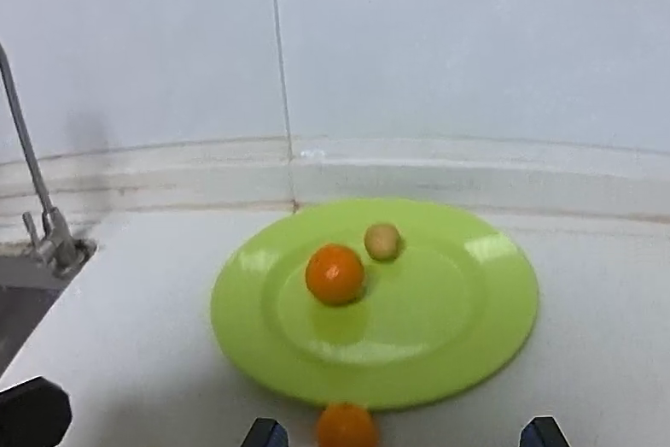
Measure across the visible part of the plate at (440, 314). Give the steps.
Physical size ≈ 21.1 cm
Edges: (211, 303), (537, 303)
Apparent size = 537 − 211 = 326 px
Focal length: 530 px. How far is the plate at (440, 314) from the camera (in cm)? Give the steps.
Depth = focal length × physical size / apparent size = 530 × 21.1 / 326 = 34.3 cm
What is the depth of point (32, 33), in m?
0.374
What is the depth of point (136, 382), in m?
0.299
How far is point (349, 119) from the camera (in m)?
0.427
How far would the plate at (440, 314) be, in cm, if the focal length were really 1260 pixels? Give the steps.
Depth = focal length × physical size / apparent size = 1260 × 21.1 / 326 = 81.6 cm
